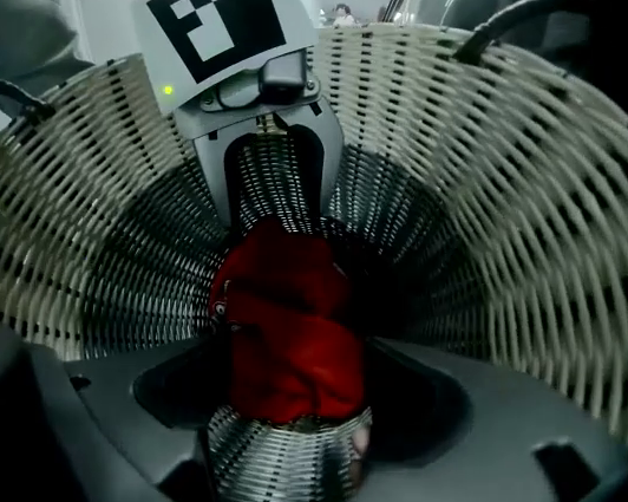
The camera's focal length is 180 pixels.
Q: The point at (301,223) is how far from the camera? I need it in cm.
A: roughly 32.2 centimetres
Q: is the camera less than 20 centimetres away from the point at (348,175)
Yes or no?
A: no
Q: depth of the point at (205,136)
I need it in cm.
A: roughly 9.5 centimetres
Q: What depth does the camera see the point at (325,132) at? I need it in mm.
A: roughly 123 millimetres
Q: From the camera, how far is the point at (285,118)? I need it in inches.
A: roughly 4.3 inches
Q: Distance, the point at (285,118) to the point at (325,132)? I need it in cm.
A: roughly 3.2 centimetres
